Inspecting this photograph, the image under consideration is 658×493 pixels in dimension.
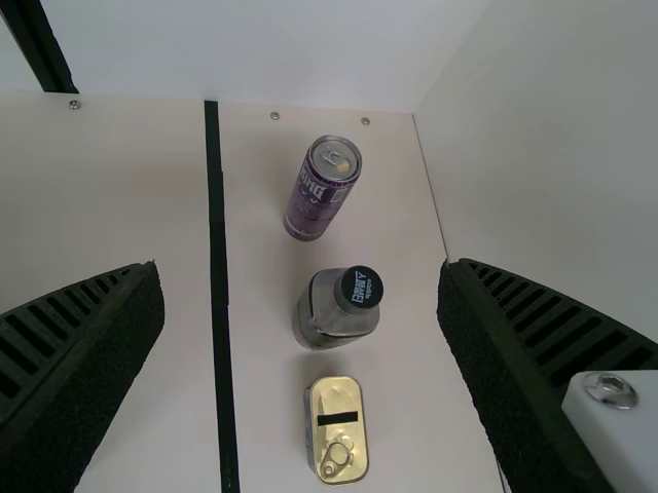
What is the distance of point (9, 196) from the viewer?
450 mm

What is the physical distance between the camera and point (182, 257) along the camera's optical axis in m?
0.47

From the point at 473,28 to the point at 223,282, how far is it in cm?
44.5

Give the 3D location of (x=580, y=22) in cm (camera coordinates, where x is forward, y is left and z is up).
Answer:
(36.7, -23.0, 20.6)

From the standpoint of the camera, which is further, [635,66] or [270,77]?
[270,77]

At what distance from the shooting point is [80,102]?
51.3 cm

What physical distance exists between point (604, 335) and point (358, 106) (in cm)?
59.5

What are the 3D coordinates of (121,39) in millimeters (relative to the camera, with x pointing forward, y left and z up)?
(456, 237, 236)

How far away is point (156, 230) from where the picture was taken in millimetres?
478

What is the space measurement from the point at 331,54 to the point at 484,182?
0.26 meters

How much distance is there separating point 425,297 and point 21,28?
558mm

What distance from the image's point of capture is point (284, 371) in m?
0.46

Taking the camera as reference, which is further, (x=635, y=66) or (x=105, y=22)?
(x=105, y=22)

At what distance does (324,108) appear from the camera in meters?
0.61

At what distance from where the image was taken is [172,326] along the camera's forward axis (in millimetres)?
444

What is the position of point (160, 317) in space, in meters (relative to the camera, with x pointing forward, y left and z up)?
(0.103, 0.043, -0.018)

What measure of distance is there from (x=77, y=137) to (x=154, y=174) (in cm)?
10.4

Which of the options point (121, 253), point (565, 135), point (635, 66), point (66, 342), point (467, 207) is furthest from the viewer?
point (467, 207)

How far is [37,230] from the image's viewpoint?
1.458 feet

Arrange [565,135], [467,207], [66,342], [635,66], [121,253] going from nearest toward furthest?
[66,342] < [635,66] < [565,135] < [121,253] < [467,207]

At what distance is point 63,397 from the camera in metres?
0.06

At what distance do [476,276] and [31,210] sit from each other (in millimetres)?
514

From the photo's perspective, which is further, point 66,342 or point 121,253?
point 121,253
